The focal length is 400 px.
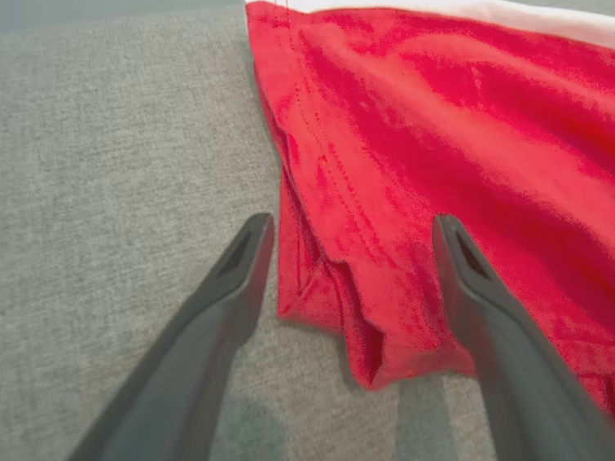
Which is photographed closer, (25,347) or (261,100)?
(25,347)

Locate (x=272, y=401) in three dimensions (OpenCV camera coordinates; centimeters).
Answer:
(-0.8, 4.3, 10.2)

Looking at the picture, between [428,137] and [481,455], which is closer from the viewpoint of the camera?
[481,455]

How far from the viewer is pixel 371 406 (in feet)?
0.344

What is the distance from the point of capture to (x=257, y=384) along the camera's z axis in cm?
10.4

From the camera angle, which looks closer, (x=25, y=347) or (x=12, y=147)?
(x=25, y=347)

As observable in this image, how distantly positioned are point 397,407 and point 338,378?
0.018 m

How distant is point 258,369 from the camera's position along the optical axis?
0.105 m

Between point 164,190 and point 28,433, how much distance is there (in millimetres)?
71

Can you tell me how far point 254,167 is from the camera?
0.459 ft

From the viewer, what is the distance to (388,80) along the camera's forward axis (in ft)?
0.490

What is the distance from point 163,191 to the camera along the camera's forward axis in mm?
130

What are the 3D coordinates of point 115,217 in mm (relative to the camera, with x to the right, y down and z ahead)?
(-57, -4, 124)

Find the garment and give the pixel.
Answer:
(552,195)

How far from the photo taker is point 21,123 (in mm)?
134

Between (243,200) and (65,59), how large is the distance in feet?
0.297

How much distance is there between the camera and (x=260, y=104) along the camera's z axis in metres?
0.156
